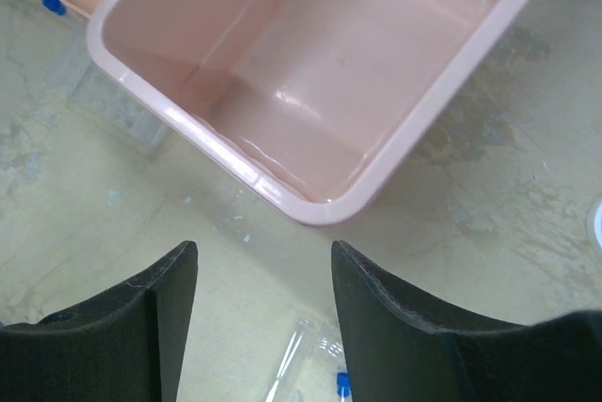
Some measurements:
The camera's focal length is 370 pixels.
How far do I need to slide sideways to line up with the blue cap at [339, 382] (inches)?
2.4 in to the right
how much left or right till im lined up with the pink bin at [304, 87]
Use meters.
0.037 m to the right
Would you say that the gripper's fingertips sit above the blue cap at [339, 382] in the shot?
yes
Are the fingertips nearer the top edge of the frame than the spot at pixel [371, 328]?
yes
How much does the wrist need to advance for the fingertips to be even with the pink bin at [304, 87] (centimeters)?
22.9 cm
